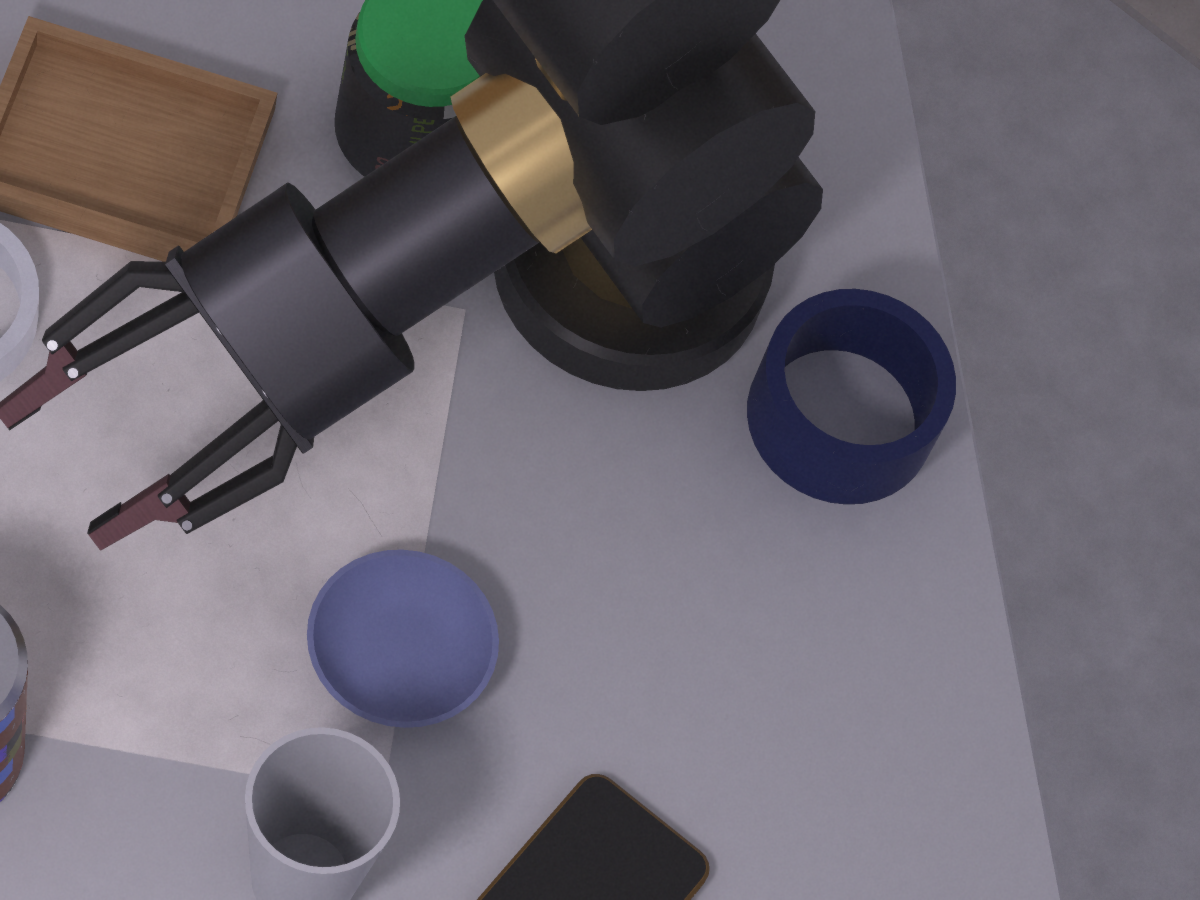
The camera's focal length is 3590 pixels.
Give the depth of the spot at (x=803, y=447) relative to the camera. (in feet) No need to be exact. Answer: 6 feet
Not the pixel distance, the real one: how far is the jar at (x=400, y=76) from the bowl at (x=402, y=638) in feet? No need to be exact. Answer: 1 foot
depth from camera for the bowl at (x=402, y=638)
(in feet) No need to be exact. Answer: 6 feet
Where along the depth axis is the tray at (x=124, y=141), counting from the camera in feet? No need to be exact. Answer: 6 feet
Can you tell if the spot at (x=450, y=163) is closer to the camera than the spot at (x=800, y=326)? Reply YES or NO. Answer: YES
